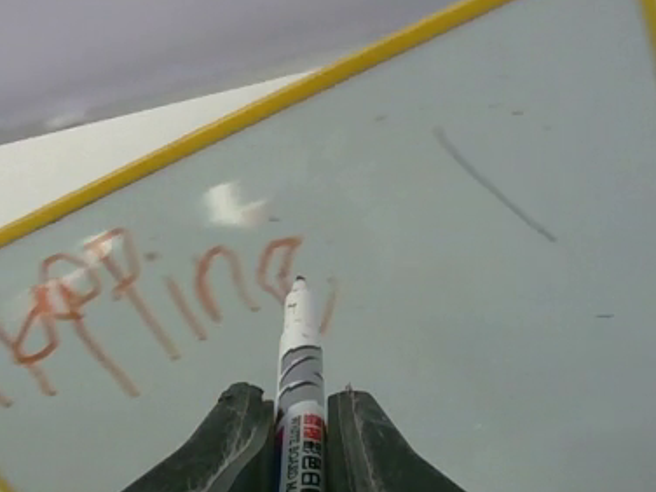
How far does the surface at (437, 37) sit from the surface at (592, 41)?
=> Straight line: 1.8 in.
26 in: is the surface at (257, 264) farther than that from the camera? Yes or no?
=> no
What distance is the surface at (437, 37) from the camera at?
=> Somewhere near 9.2 in.
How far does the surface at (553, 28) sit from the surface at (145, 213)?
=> I'd say 5.6 in.
